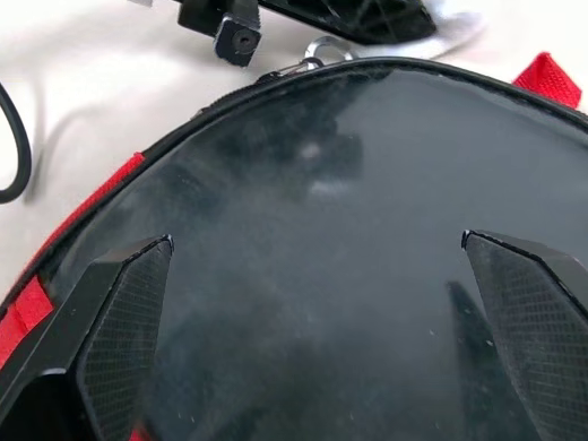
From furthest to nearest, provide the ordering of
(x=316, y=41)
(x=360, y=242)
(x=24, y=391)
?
(x=316, y=41) > (x=360, y=242) > (x=24, y=391)

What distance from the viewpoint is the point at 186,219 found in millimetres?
142

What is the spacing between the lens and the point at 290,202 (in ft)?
0.476

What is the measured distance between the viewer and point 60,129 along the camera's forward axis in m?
0.196

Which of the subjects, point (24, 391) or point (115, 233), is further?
point (115, 233)

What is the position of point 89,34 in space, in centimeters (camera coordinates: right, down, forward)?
(-11.3, -10.3, 23.8)

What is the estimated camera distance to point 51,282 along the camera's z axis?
132mm

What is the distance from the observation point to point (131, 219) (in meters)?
0.144

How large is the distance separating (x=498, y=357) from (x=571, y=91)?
0.117 metres

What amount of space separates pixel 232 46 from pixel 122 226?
0.070m

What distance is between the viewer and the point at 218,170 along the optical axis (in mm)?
152

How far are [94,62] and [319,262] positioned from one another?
0.567 feet

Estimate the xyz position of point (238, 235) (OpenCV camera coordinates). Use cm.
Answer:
(-1.7, 0.5, 13.8)

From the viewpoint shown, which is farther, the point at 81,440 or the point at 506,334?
the point at 506,334

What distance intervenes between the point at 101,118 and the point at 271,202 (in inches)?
4.07

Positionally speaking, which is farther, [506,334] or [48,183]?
[48,183]

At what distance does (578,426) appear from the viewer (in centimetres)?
6.8

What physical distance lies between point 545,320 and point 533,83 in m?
0.131

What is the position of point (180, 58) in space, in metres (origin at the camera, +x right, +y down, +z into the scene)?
(-0.056, -0.079, 0.214)

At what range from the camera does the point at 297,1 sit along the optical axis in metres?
0.168

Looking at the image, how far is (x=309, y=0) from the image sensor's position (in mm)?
167

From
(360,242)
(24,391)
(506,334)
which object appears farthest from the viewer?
(360,242)
